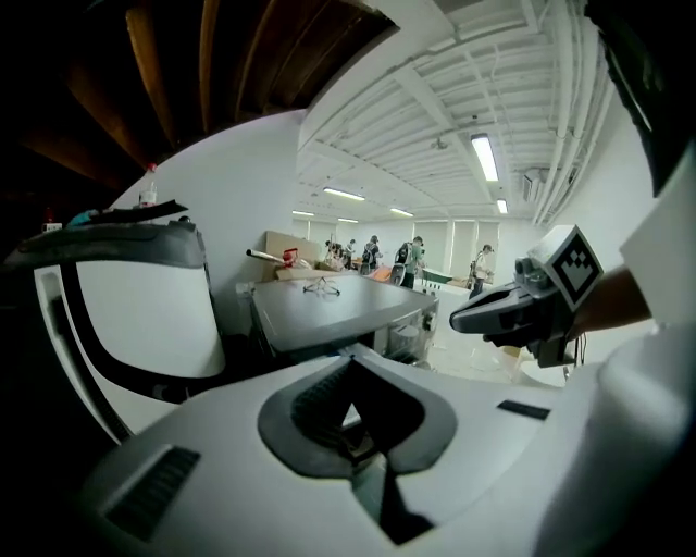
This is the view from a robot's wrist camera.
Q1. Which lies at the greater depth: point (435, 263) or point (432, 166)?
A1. point (435, 263)

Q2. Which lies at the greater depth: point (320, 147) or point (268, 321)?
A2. point (320, 147)

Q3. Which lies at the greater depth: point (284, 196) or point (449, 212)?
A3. point (449, 212)

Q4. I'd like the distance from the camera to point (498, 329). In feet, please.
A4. 0.4 feet

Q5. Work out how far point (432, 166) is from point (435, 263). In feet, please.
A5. 13.7 feet

